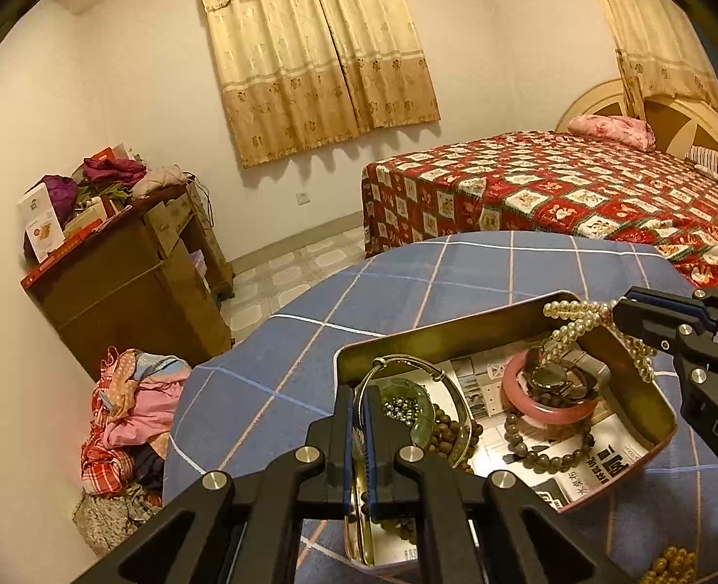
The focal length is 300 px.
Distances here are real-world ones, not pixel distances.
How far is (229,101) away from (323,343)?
1.93 meters

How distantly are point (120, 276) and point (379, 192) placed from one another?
3.395 feet

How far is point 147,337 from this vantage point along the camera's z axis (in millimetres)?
874

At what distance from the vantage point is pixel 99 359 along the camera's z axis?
814 mm

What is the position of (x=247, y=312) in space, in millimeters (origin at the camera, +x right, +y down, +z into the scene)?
(-617, 110, 1588)

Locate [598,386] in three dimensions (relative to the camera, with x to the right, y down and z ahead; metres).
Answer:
(0.148, 0.054, 0.134)

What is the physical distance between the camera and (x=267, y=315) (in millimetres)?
1520

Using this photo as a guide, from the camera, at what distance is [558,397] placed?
0.526 feet

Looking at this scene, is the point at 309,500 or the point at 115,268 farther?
the point at 115,268

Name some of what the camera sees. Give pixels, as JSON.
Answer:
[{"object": "tin", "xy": [644, 410]}]

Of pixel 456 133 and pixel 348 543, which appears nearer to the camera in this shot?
pixel 348 543

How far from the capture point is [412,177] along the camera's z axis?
0.90 meters

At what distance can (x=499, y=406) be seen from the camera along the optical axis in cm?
18.5

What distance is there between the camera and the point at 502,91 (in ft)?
6.81

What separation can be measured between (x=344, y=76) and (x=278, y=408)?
84.50 inches

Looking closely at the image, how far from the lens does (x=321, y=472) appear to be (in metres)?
0.07

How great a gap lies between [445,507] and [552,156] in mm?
1203

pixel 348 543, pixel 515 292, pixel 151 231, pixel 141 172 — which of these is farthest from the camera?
pixel 141 172
